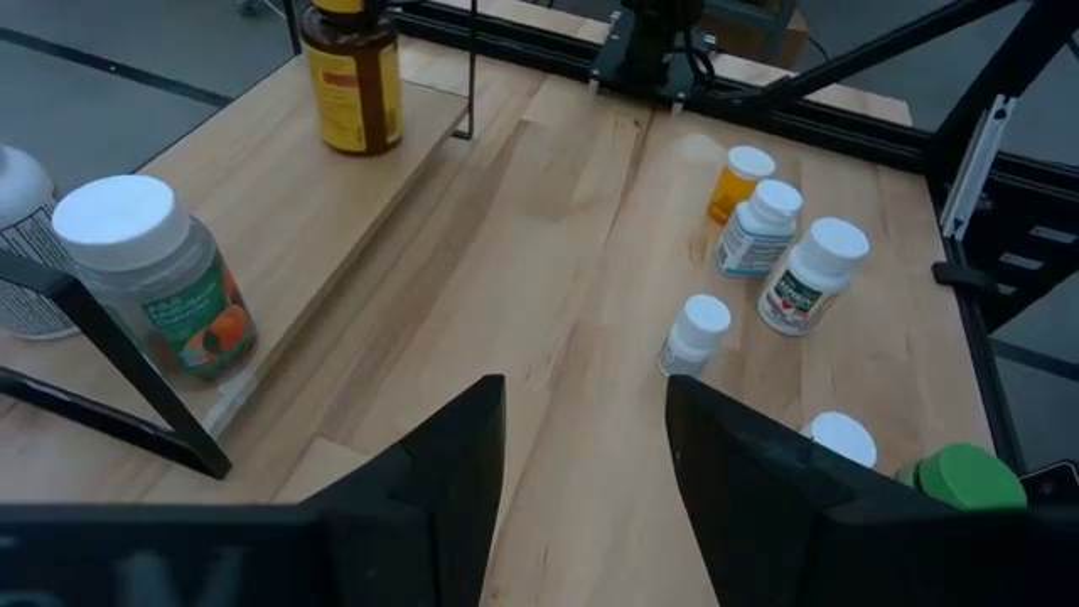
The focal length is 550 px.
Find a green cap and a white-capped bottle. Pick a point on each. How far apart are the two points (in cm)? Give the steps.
Green cap: pixel (965, 478), depth ≈ 29.3 cm
White-capped bottle: pixel (695, 336), depth ≈ 38.5 cm
Gap across the image ≈ 14.2 cm
Depth gap = 38.5 - 29.3 = 9.2 cm
Straight-line distance = √(gap across the image² + depth gap²) = √(14.2² + 9.2²) = 16.9 cm
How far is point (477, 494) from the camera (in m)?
0.078
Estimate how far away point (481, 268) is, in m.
0.479
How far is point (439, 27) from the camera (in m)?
0.720
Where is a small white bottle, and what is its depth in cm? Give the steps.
Position in the image: (762, 226)
Edge pixels: (735, 275), (786, 184)
Span in pixels = √((786 - 735)² + (275 - 184)²) = 104 px
Actual span ≈ 9.0 cm
Depth = focal length · actual span / span in pixels = 550 · 9.0 / 104 = 47.6 cm
